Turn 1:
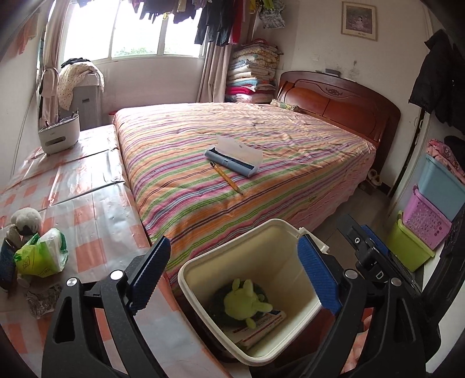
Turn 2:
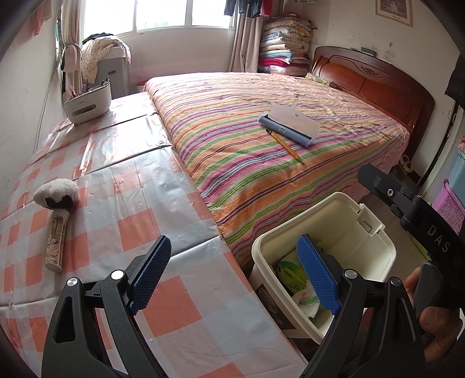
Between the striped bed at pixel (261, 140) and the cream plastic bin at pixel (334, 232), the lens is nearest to the cream plastic bin.
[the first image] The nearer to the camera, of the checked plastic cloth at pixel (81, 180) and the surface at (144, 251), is the surface at (144, 251).
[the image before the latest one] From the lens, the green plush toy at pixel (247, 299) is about 288 millimeters away.
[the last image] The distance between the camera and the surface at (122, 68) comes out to 1284 millimeters.
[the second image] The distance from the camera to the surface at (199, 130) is 423 millimeters.
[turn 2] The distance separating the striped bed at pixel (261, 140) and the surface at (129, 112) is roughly 493 millimeters.
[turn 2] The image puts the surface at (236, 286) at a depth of 173 millimeters.
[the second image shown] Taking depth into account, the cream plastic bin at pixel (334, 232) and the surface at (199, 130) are 390 millimeters apart.
